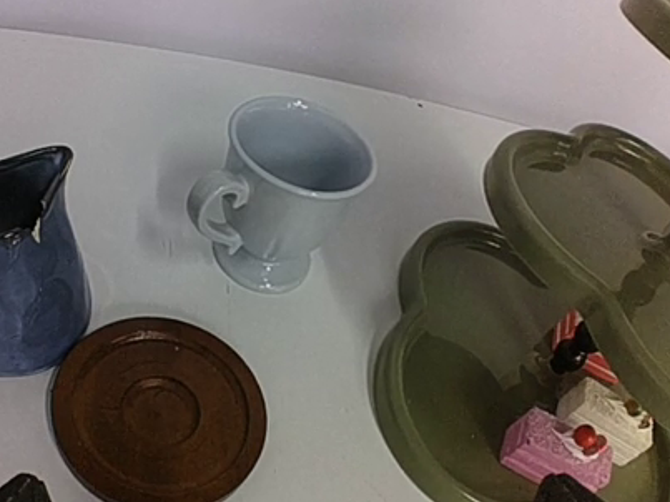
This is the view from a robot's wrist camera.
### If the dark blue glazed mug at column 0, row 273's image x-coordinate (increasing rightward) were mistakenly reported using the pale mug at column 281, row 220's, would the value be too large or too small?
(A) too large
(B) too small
A

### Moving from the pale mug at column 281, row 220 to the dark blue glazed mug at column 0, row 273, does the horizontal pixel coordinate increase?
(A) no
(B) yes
A

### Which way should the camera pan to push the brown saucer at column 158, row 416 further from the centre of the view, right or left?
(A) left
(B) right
B

